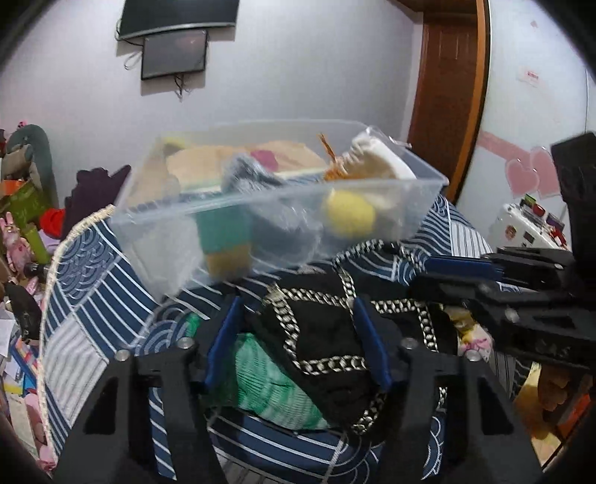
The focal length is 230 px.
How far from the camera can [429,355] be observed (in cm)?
6.4

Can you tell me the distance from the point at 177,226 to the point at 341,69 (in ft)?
6.053

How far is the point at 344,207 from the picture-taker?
0.146m

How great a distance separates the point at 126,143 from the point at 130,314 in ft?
4.796

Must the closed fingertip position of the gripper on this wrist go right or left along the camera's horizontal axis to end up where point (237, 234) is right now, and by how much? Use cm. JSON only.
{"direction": "left", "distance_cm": 3.5}

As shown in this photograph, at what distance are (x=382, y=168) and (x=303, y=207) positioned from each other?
94 millimetres

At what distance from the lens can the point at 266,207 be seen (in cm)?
12.2

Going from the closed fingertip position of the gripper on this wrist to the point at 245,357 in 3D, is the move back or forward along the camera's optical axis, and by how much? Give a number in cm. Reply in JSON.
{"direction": "back", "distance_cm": 3.0}

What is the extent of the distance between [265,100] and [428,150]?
1495 mm

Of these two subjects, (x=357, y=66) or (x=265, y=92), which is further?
(x=357, y=66)

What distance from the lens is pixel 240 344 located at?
108 millimetres

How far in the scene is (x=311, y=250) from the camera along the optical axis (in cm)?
16.8

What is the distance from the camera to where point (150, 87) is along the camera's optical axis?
2.979 feet

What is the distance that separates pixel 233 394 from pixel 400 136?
8.155 feet

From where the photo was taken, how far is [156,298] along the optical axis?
0.452ft

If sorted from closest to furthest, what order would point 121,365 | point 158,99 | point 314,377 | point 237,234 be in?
1. point 121,365
2. point 314,377
3. point 237,234
4. point 158,99

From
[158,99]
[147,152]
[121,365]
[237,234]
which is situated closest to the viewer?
[121,365]

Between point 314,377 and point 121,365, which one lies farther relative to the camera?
point 314,377

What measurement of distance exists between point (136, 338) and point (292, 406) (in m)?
0.111

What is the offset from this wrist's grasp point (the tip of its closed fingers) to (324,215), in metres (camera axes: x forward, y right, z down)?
(0.014, 0.016, -0.051)

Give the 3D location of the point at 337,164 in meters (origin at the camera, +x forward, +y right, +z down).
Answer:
(0.202, 0.036, -0.071)

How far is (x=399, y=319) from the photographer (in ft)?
0.395

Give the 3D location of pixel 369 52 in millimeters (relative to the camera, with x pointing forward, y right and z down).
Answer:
(1334, 577, -1539)

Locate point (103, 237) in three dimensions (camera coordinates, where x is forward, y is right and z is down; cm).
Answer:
(16.9, -19.7, -0.3)

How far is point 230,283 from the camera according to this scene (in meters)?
0.157

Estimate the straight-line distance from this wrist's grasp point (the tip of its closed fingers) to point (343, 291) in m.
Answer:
0.028

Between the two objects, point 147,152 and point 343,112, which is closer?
point 147,152
